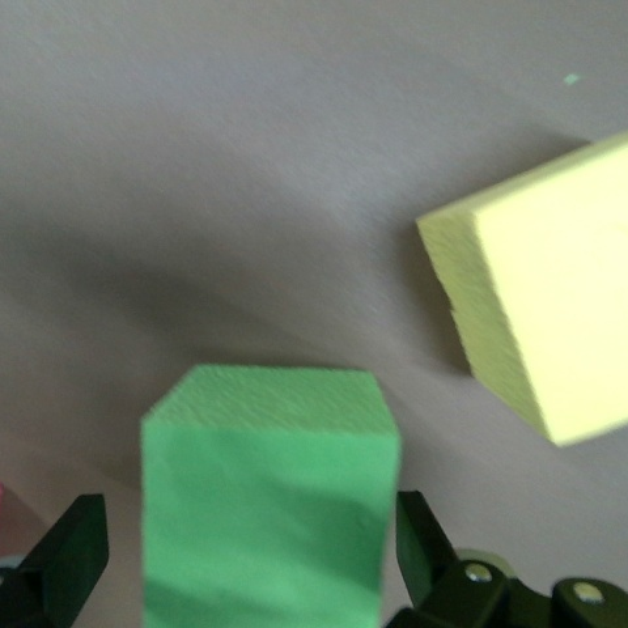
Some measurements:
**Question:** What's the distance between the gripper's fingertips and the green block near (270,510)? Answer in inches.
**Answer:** 2.2 inches.

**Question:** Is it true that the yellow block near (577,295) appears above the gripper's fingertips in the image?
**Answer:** Yes.

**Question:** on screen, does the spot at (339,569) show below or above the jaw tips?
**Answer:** Below.

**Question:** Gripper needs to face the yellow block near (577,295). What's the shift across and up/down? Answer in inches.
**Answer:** 2.8 inches to the right / 2.8 inches up.

